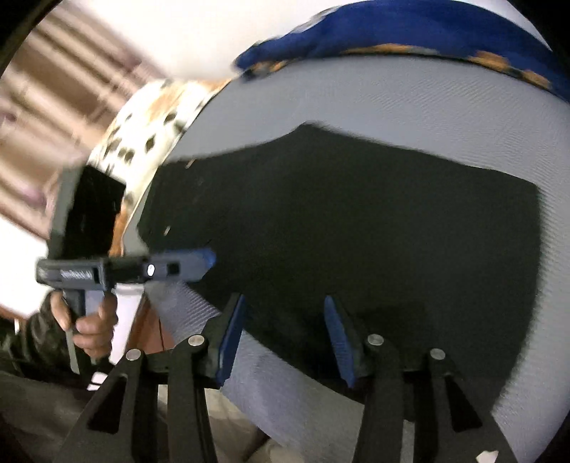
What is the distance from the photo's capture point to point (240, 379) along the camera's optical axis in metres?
0.190

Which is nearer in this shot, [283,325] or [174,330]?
[283,325]

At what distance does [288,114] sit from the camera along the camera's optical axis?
0.319 meters

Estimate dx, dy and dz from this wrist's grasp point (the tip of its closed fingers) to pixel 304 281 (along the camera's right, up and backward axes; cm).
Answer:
(1.7, 0.1, -6.5)

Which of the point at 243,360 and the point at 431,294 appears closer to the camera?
the point at 431,294

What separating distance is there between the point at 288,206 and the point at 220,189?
0.128 meters

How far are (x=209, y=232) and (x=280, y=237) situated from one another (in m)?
0.115

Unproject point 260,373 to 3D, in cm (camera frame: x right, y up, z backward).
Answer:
(-2.2, -12.5, -18.3)

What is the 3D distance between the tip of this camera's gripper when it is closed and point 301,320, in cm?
6.2

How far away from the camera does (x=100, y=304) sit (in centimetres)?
14.9

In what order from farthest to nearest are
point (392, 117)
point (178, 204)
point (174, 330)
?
point (178, 204) > point (174, 330) > point (392, 117)

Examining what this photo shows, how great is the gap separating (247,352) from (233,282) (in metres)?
0.076

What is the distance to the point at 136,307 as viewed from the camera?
107.9 centimetres

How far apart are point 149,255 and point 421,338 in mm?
214

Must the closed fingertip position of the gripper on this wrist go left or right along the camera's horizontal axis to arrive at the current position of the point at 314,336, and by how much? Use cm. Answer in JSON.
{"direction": "right", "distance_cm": 2.4}

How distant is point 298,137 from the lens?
10.38 inches

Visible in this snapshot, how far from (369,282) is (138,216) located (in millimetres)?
572

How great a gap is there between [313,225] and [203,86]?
0.649 m

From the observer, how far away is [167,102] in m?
0.529

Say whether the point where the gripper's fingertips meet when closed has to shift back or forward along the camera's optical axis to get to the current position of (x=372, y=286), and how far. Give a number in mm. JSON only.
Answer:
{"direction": "forward", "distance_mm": 33}

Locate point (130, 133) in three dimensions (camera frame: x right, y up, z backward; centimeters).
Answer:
(-50.1, 35.5, -52.2)

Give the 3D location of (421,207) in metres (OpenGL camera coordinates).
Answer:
(0.119, 0.030, -0.162)

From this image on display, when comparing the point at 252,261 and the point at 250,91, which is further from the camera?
the point at 250,91

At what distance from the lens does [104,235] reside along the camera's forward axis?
162 mm

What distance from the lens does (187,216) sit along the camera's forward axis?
327 mm

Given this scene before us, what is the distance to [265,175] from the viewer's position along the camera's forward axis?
0.268 metres

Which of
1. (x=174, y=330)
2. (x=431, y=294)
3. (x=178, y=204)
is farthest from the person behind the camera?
(x=178, y=204)
